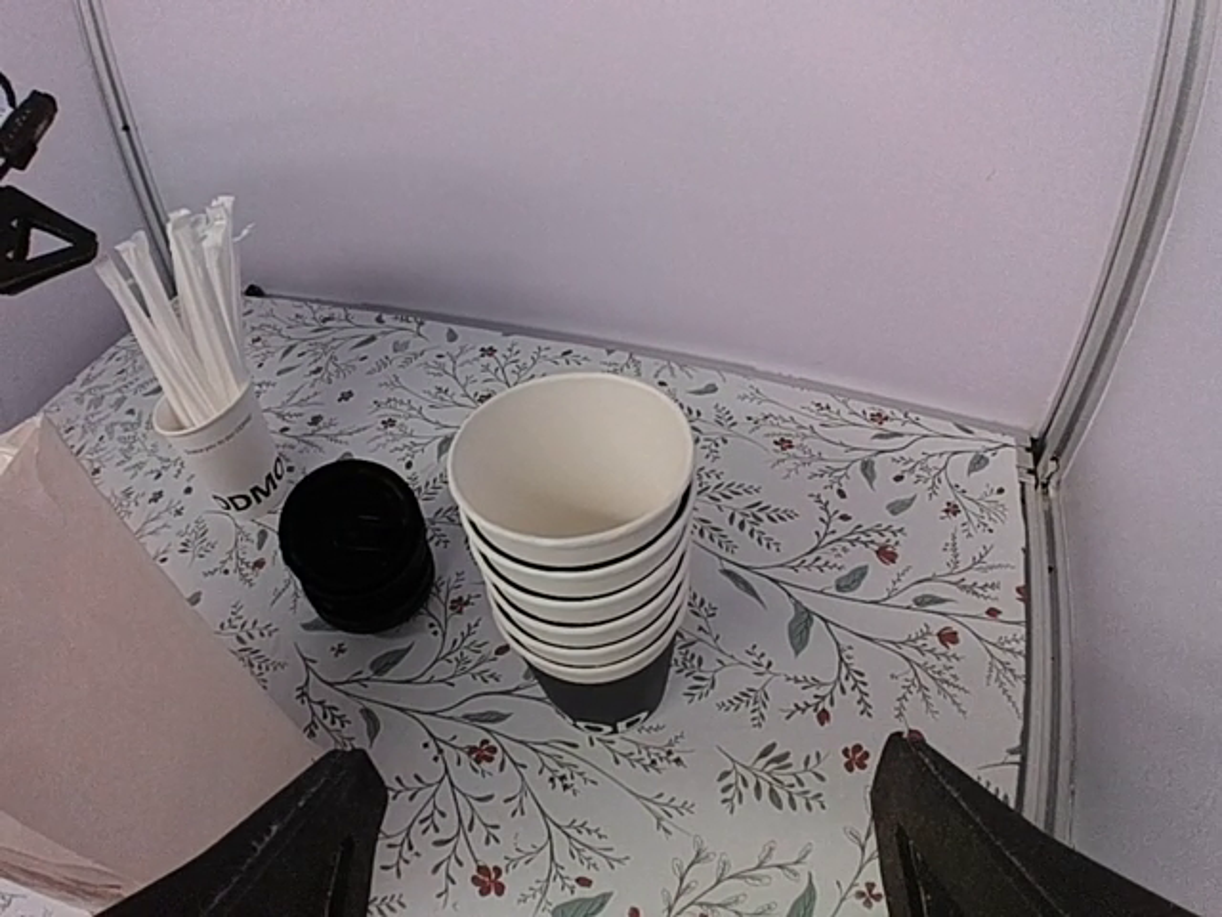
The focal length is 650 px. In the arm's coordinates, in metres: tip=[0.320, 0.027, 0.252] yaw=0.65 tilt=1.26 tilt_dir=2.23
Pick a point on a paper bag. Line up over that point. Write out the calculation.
Paper bag: pixel (146, 744)
Going straight down, the gripper lands: below the image
Offset right in the image ≈ -0.167 m
Offset up in the image ≈ 0.024 m
Image right, in the arm's axes = (cos(yaw), sin(yaw)) = (cos(0.65), sin(0.65)) = (0.796, 0.605)
Image up, in the arm's axes = (-sin(yaw), cos(yaw)) = (-0.605, 0.796)
Move = offset right × image right + offset up × image up = -0.167 × (0.796, 0.605) + 0.024 × (-0.605, 0.796) = (-0.147, -0.082) m
Target = tip + move = (0.320, 0.027) + (-0.147, -0.082) = (0.173, -0.055) m
Length of the move = √((-0.147)² + (-0.082)²) = 0.168 m
Lined up already (within 0.02 m)? 0.168 ≥ 0.02, so no
